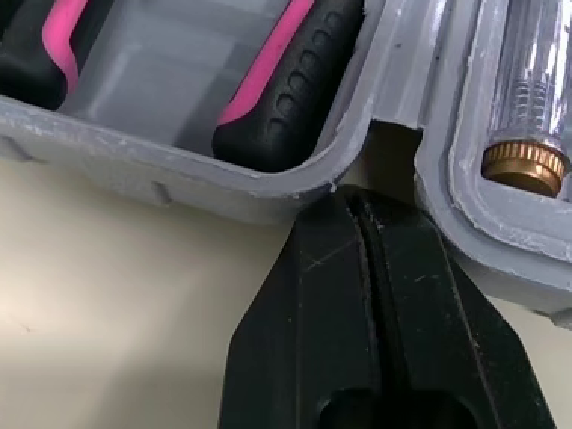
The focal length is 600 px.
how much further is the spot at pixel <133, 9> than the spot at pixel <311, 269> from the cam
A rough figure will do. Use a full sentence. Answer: From the camera, the spot at pixel <133, 9> is more distant than the spot at pixel <311, 269> by 41 millimetres.
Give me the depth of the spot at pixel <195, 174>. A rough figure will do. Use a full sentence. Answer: The spot at pixel <195, 174> has a depth from the camera of 84 millimetres.
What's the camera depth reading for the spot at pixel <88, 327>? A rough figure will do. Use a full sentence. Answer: The spot at pixel <88, 327> has a depth from the camera of 102 millimetres.
